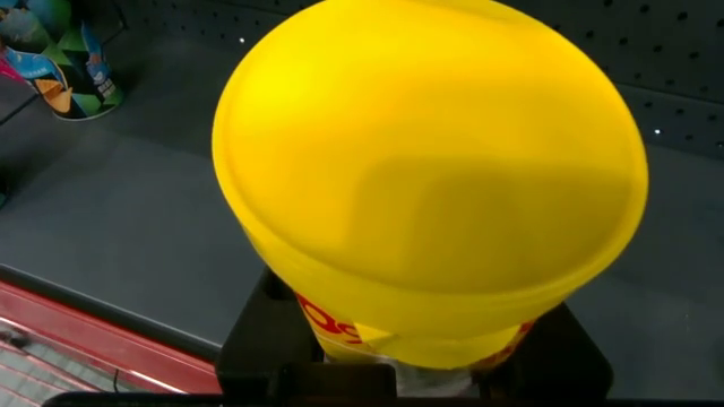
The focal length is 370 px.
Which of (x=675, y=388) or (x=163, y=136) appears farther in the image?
(x=163, y=136)

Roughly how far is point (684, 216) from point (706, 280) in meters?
0.055

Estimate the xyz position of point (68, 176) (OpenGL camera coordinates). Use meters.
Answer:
(-0.234, 0.022, -0.296)

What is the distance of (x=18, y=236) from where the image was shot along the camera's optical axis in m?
0.262

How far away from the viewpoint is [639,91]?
30.6 centimetres

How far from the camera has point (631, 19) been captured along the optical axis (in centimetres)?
27.1

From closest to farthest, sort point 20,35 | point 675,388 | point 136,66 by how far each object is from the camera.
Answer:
point 675,388 → point 20,35 → point 136,66

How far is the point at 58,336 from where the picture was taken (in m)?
0.246

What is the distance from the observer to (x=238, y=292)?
0.244 metres

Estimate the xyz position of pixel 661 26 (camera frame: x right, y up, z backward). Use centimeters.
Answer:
(21.9, 13.0, -26.8)

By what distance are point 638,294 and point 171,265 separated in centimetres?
32.4

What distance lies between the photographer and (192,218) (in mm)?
276

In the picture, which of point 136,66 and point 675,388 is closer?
point 675,388

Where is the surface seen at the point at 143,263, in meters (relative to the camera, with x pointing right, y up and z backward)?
(-0.149, -0.041, -0.253)

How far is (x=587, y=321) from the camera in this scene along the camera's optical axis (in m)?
0.245

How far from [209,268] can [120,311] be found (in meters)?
0.058

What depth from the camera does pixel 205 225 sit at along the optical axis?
0.895 ft

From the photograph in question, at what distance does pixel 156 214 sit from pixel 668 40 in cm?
40.2

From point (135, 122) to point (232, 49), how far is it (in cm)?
13.2

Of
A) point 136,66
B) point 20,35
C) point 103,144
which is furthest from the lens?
point 136,66

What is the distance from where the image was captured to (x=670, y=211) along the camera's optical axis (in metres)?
0.298

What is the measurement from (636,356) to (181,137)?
1.236ft

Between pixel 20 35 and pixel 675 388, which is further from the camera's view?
pixel 20 35
